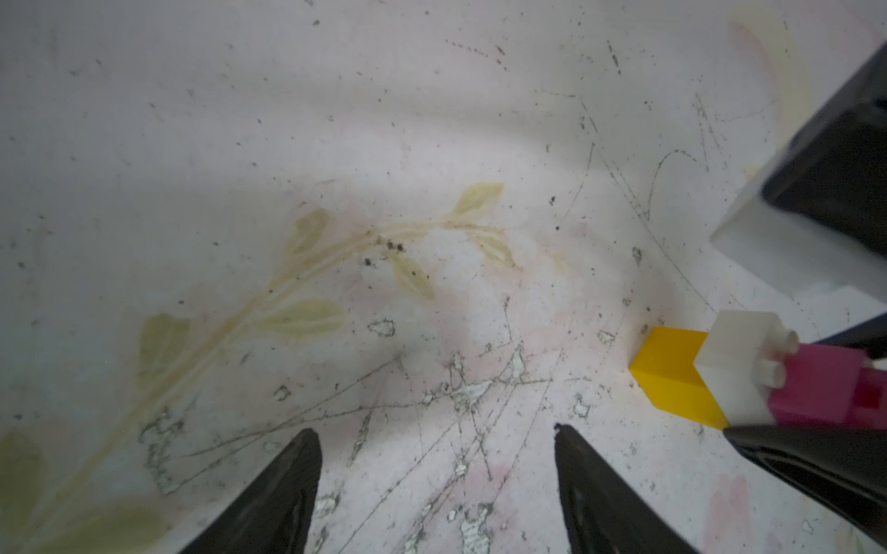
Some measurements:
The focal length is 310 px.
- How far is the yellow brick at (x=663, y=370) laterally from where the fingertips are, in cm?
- 11.4 cm right
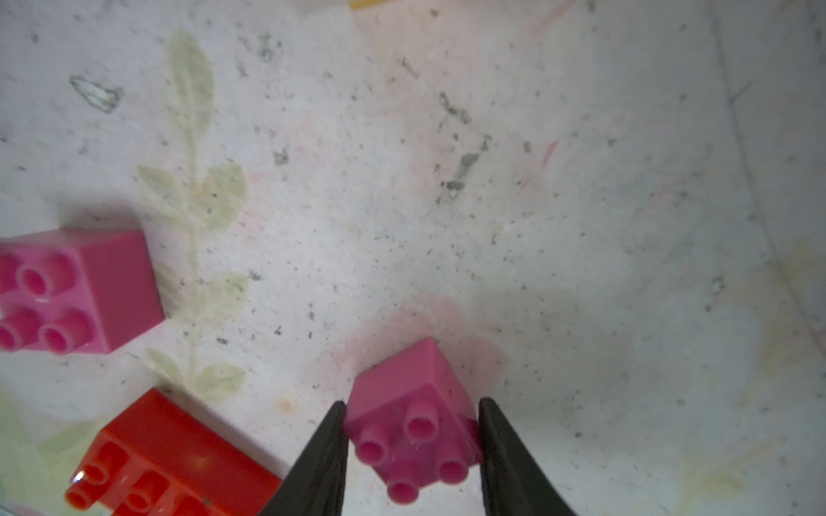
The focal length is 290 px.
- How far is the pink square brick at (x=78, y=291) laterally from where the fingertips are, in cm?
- 9.3 cm left
